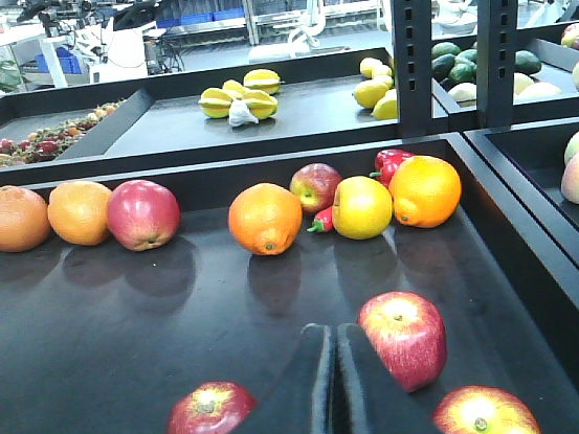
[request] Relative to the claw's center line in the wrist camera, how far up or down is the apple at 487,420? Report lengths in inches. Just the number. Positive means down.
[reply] +5.9
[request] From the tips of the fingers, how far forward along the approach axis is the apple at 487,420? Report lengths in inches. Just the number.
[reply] 5.9
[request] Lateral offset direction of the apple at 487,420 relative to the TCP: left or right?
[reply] right
